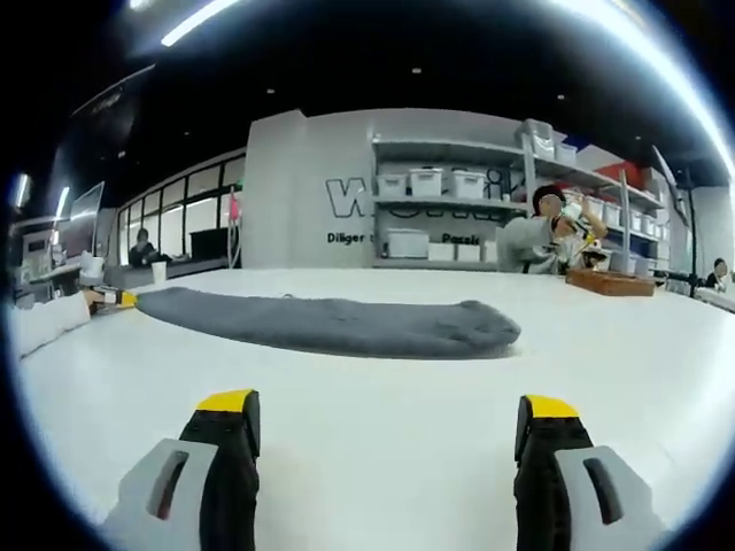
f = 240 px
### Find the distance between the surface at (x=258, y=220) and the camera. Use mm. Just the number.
2630

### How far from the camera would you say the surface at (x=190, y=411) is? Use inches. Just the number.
4.6

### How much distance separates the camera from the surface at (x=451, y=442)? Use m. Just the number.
0.118

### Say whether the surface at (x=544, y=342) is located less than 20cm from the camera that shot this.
Nope.

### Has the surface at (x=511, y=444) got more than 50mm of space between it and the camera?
Yep.

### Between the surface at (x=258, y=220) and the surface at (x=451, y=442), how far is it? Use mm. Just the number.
3075

